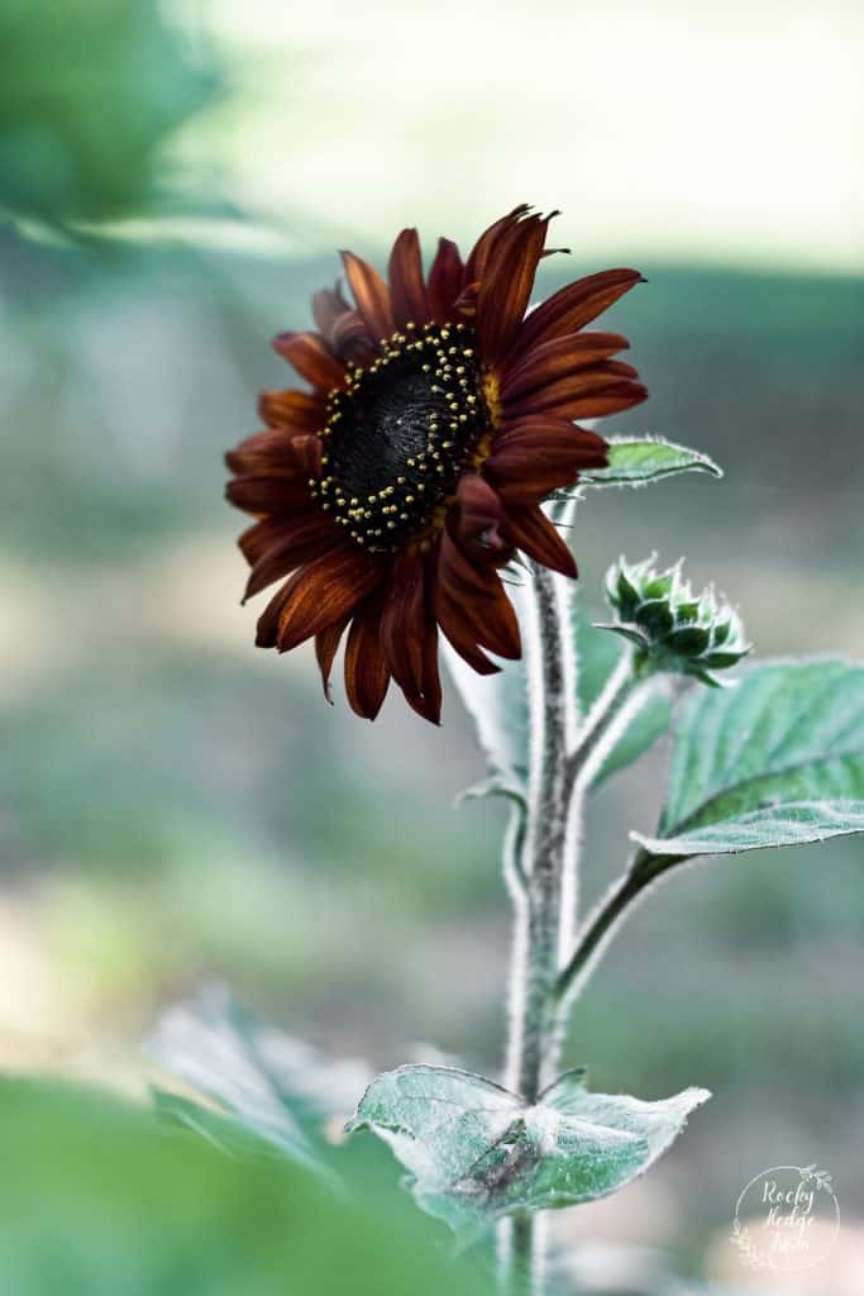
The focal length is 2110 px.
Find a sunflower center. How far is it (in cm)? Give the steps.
Location: (402, 436)
Edges: (359, 542), (452, 324)
Apparent size = sqrt((452 - 359)^2 + (542 - 324)^2) = 237 px
Physical size: about 5.8 cm
Distance from the camera = focal length * physical size / apparent size = 2110 * 5.8 / 237 = 51.6 cm
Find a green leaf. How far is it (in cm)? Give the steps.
Location: (514, 1142)
Edges: (347, 1127), (668, 1144)
Apparent size = sqrt((668 - 347)^2 + (1144 - 1127)^2) = 321 px
Physical size: about 7.1 cm
Distance from the camera = focal length * physical size / apparent size = 2110 * 7.1 / 321 = 46.7 cm
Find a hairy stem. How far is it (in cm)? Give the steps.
Location: (607, 923)
Edges: (555, 1001), (653, 856)
Apparent size = sqrt((653 - 555)^2 + (1001 - 856)^2) = 175 px
Physical size: about 4.5 cm
Distance from the camera = focal length * physical size / apparent size = 2110 * 4.5 / 175 = 54.3 cm
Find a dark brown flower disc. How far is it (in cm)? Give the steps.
Location: (425, 456)
Edges: (324, 686), (545, 219)
Apparent size = sqrt((545 - 324)^2 + (686 - 219)^2) = 517 px
Physical size: about 12.5 cm
Distance from the camera = focal length * physical size / apparent size = 2110 * 12.5 / 517 = 51.0 cm
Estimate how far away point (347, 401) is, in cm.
54.3
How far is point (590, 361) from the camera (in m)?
0.48
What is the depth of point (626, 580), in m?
0.50
